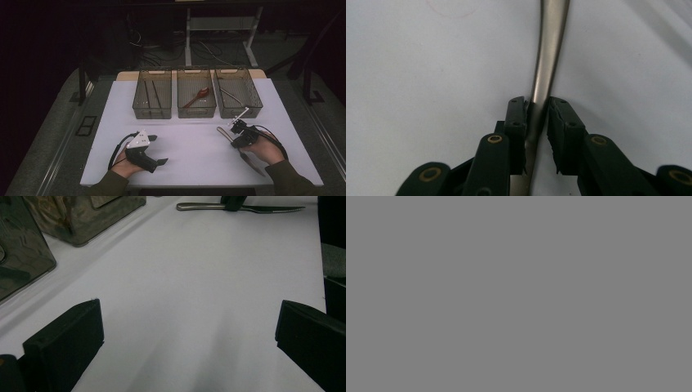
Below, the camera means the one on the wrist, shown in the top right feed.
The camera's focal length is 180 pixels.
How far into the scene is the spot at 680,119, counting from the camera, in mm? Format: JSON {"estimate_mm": 108}
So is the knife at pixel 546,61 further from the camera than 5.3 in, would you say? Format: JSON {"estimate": false}
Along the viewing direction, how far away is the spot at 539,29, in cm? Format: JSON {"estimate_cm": 10.7}
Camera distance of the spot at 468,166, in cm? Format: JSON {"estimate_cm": 6.4}
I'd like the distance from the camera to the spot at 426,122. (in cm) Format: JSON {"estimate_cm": 10.9}
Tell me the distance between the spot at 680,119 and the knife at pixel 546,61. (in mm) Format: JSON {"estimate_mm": 89}
